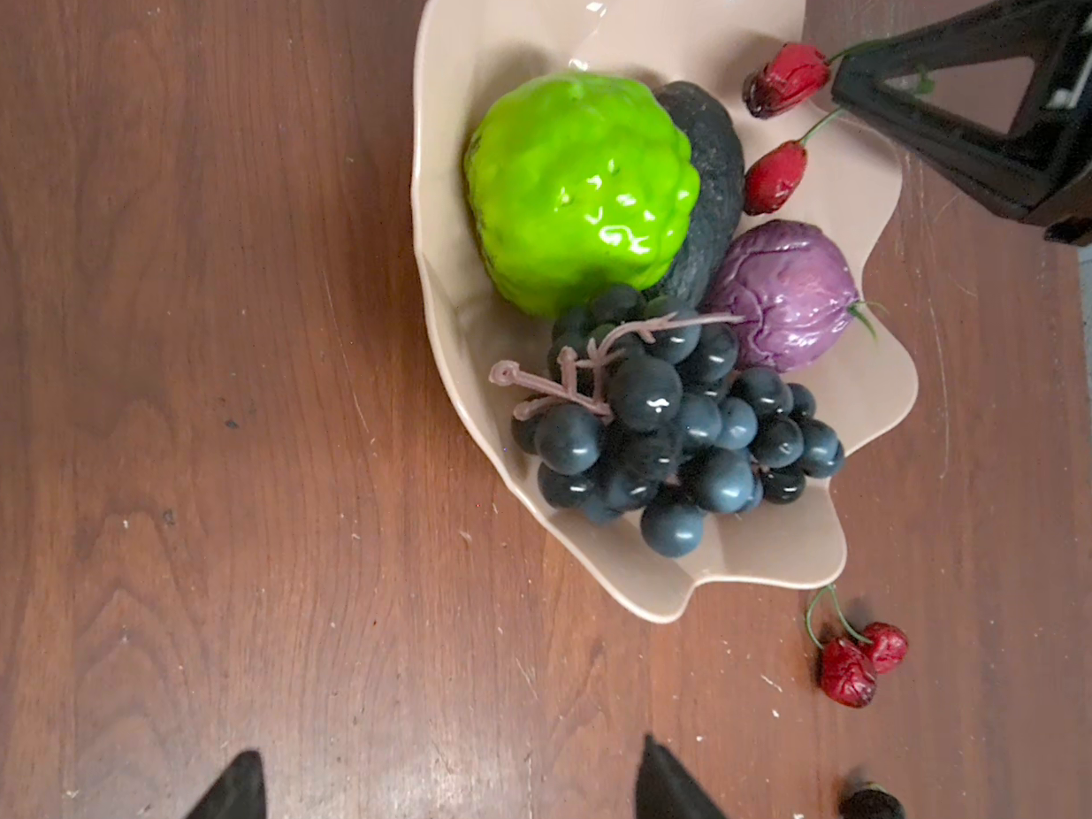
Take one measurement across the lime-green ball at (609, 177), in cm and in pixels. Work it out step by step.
Actual span: about 7.4 cm
Opposite edges: (476, 219), (689, 152)
Span in the image = sqrt((689 - 476)^2 + (219 - 152)^2) = 223 px
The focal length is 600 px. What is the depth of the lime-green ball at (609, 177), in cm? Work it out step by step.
Depth = focal length * actual span / span in the image = 600 * 7.4 / 223 = 19.9 cm
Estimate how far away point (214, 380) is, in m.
0.202
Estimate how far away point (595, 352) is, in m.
0.178
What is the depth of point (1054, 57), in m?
0.205
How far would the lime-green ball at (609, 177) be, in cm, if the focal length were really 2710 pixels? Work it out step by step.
Depth = focal length * actual span / span in the image = 2710 * 7.4 / 223 = 89.9 cm
